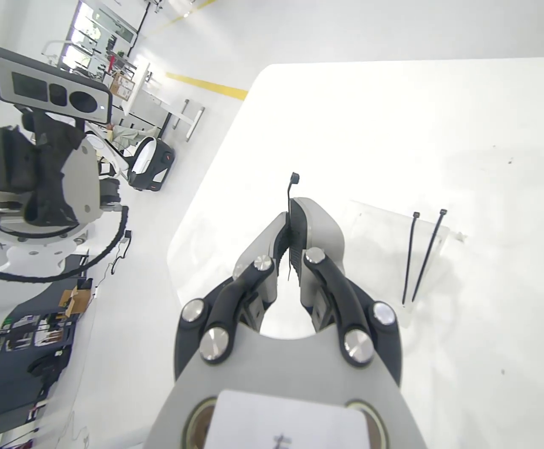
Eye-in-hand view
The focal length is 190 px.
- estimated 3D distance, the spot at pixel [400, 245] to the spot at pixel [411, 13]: 148.7cm
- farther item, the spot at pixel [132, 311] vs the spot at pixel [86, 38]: the spot at pixel [86, 38]
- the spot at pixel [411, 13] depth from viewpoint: 103.0cm
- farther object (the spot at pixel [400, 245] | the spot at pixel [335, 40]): the spot at pixel [335, 40]
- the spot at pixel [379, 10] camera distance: 115.8cm
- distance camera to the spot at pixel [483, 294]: 16.1cm
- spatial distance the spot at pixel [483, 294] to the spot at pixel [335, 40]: 171.0cm
